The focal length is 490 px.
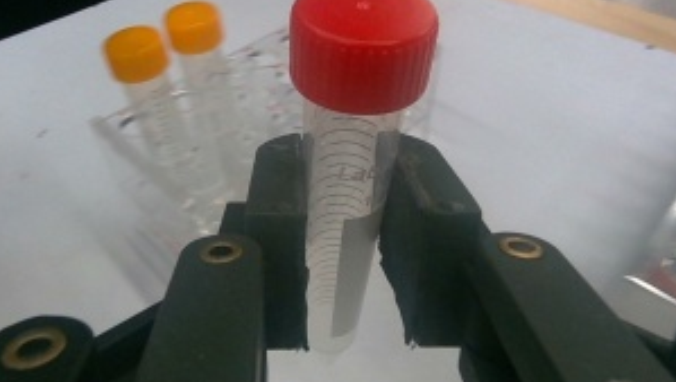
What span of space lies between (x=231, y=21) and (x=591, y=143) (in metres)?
0.29

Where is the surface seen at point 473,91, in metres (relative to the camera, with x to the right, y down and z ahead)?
(0.093, -0.069, 0.343)

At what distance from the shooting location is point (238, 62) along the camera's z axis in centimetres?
24.6

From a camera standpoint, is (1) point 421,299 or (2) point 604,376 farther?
(1) point 421,299

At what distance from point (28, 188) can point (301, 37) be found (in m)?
0.29

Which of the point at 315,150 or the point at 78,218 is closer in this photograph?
the point at 315,150

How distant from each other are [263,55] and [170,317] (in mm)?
212

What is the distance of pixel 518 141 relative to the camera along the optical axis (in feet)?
1.01

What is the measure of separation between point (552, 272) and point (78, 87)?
371 millimetres

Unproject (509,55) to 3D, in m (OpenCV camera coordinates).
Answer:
(0.129, -0.102, 0.376)

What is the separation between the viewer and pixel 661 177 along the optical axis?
0.28 m

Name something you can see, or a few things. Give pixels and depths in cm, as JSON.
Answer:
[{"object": "red cap", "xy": [365, 35], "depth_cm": 5.7}]

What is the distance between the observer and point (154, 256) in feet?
0.81

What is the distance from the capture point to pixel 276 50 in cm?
25.4

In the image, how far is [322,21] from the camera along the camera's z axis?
5.9 cm

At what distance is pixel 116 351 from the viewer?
0.06 m

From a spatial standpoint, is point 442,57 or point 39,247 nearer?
point 39,247

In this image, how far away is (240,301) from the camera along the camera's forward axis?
0.198 ft
